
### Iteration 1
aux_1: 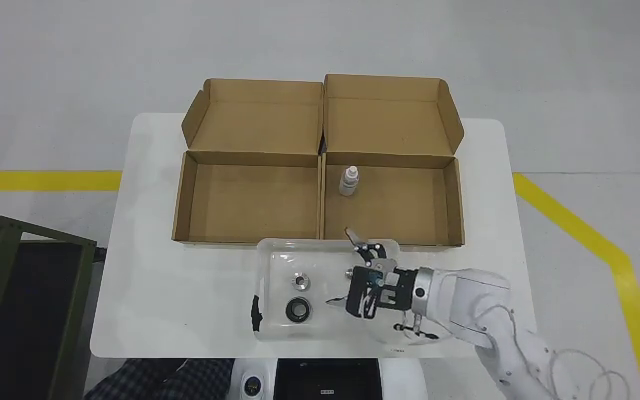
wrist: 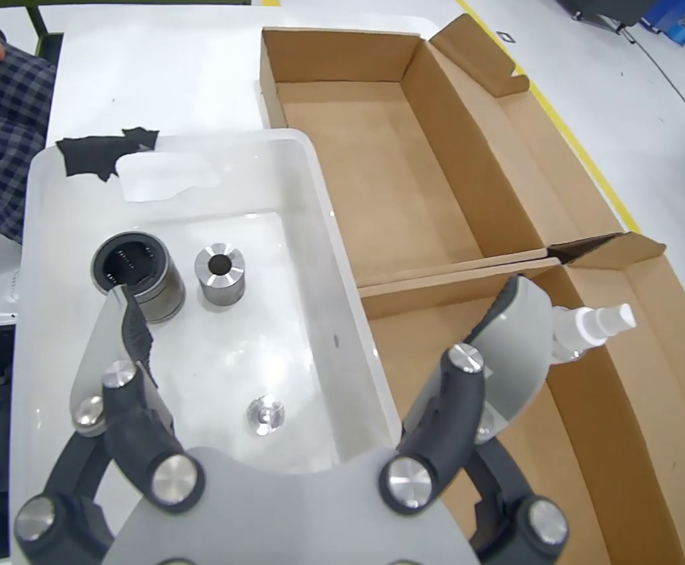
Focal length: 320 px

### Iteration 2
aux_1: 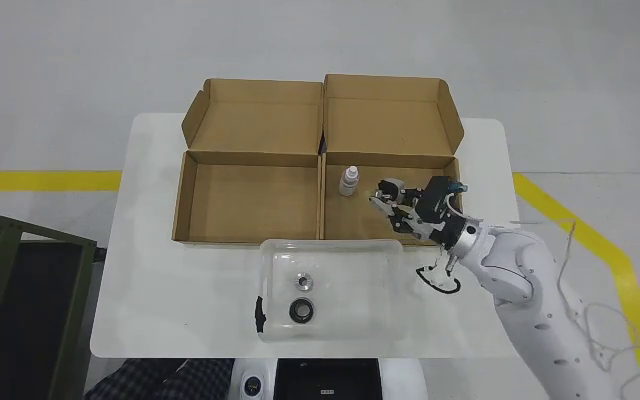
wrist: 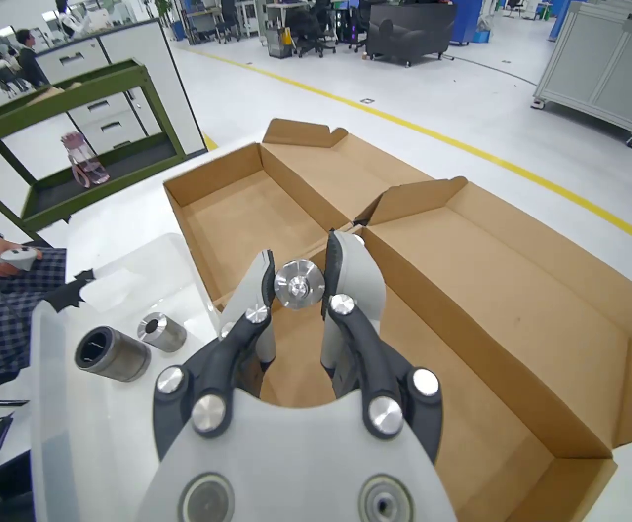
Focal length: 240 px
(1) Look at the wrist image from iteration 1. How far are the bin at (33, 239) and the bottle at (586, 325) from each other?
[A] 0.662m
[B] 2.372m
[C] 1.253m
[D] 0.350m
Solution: D
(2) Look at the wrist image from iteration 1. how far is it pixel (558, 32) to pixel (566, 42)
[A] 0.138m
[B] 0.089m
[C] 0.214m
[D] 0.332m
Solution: A
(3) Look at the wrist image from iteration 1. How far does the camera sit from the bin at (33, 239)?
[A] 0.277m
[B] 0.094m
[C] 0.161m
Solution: C
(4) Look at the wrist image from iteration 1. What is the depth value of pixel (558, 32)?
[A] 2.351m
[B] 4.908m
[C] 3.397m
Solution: A
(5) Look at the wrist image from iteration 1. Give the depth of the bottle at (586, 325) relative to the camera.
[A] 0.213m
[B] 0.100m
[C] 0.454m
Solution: A
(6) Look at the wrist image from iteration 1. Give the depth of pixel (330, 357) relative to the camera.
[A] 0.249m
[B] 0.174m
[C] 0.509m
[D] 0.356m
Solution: A
